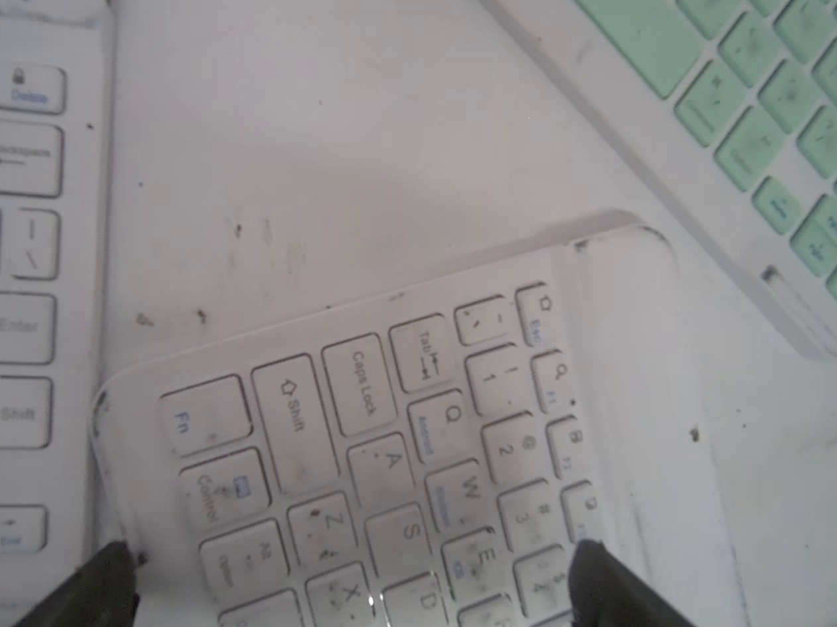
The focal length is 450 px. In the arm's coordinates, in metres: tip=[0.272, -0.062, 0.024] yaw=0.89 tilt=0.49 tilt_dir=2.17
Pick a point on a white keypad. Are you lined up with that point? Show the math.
White keypad: at (420, 339)
Going straight down, the gripper lands at: (347, 538)
Offset right in the image ≈ 0.018 m
Offset up in the image ≈ 0.046 m
Image right, in the arm's axes = (cos(yaw), sin(yaw)) = (cos(0.89), sin(0.89)) = (0.629, 0.777)
Image up, in the arm's axes = (-sin(yaw), cos(yaw)) = (-0.777, 0.629)
Move = offset right × image right + offset up × image up = 0.018 × (0.629, 0.777) + 0.046 × (-0.777, 0.629) = (-0.024, 0.043) m
New position = tip + move = (0.272, -0.062) + (-0.024, 0.043) = (0.248, -0.019) m
Distance to move = √((-0.024)² + 0.043²) = 0.049 m
Lined up (within 0.02 m)? 0.049 ≥ 0.02, so no
